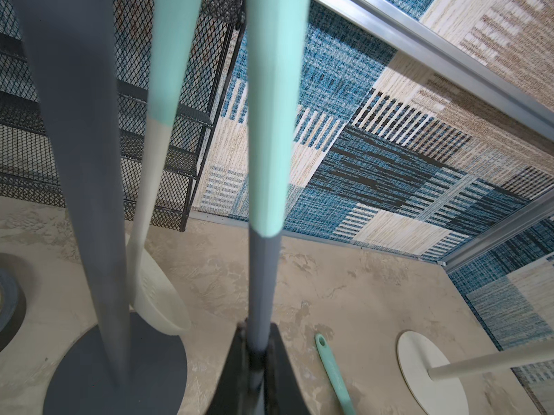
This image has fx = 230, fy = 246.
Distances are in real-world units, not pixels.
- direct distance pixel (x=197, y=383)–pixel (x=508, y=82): 57.8cm
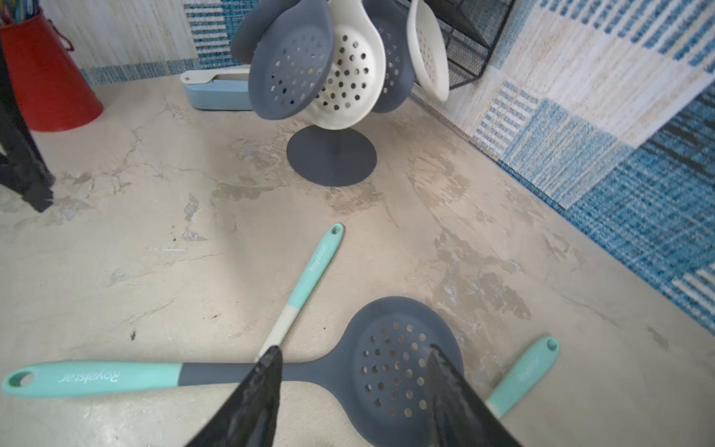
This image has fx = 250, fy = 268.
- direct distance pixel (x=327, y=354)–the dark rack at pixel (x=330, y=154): 26.4cm
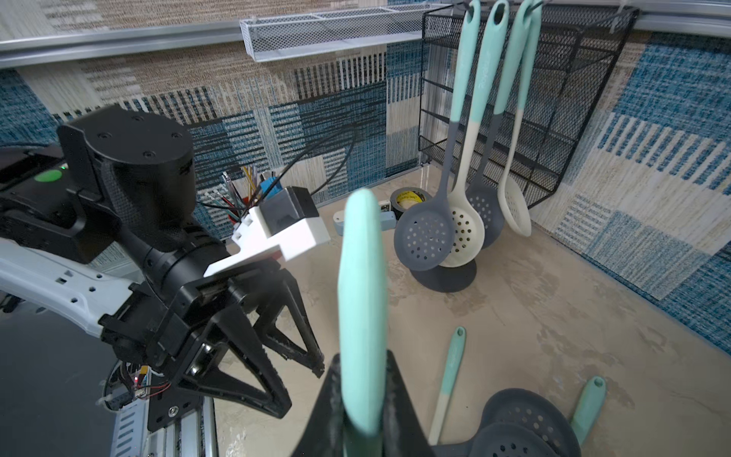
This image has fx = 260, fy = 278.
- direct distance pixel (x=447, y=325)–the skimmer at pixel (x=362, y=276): 44.3cm
